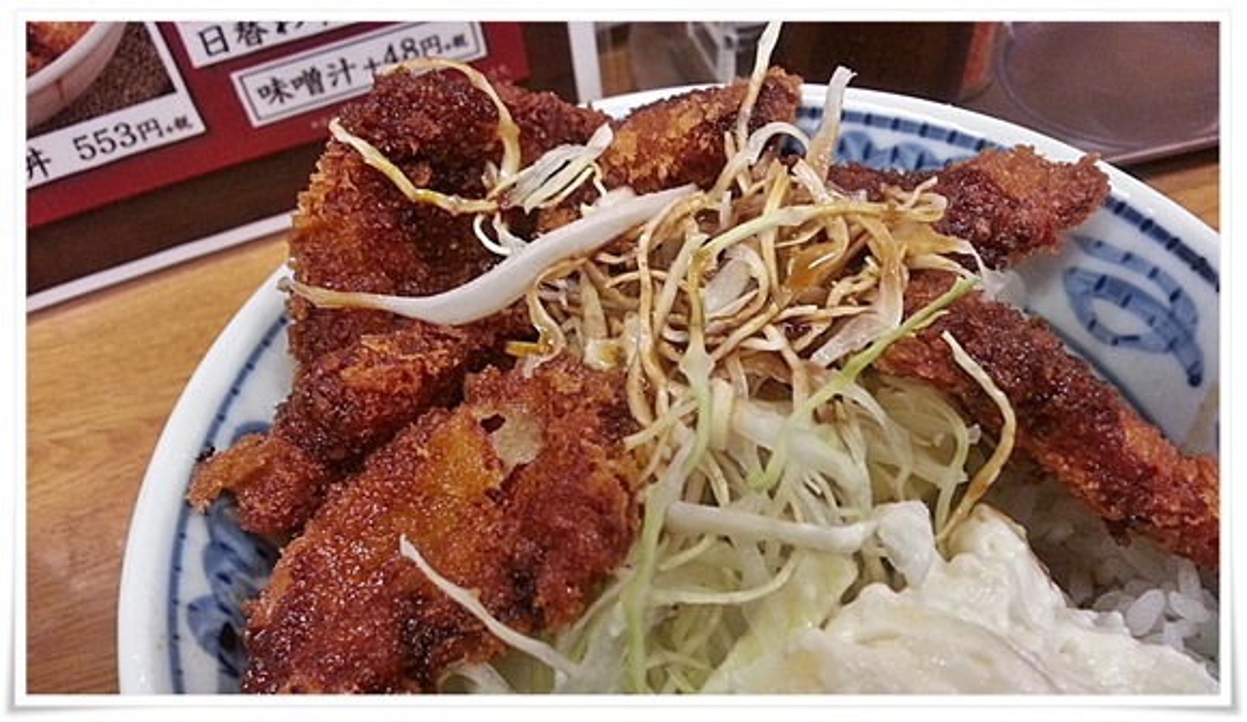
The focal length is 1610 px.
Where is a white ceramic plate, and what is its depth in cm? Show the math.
Location: (248, 370)
Edge pixels: (136, 533), (1211, 233)
Apparent size = √((1211 - 136)² + (533 - 233)²) = 1116 px
True size ≈ 16.5 cm
Depth = focal length × true size / apparent size = 1610 × 16.5 / 1116 = 23.8 cm
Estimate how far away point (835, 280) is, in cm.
23.1
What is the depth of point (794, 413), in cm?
21.8
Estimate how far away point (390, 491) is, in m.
0.220
